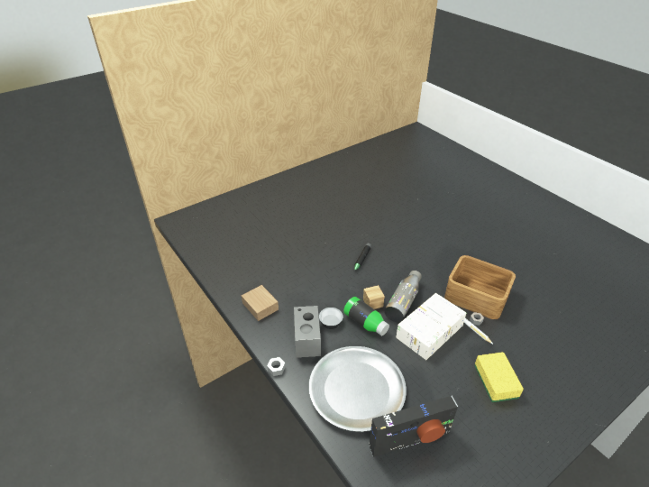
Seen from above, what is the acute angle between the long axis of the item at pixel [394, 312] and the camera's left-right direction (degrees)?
roughly 62°

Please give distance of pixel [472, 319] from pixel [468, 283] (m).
roughly 0.126 metres

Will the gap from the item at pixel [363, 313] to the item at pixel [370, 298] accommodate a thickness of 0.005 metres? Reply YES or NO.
YES

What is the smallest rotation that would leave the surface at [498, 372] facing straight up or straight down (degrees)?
roughly 0°

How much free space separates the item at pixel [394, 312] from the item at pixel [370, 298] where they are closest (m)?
roughly 0.013 metres

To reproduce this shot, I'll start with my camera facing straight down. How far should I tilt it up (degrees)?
roughly 49°

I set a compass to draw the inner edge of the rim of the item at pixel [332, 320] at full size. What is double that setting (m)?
roughly 0.046 metres

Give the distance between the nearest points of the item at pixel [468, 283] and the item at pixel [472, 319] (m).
roughly 0.009 metres

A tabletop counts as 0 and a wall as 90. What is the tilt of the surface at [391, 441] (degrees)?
roughly 90°

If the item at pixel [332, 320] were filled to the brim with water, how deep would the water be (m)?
roughly 0.015 metres

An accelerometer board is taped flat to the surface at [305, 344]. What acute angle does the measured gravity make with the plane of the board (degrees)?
roughly 2°

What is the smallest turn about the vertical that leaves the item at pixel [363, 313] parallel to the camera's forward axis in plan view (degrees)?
roughly 45°

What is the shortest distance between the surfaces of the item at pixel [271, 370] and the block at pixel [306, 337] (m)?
roughly 0.033 metres

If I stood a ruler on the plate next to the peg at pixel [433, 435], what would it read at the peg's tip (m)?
roughly 0.016 metres

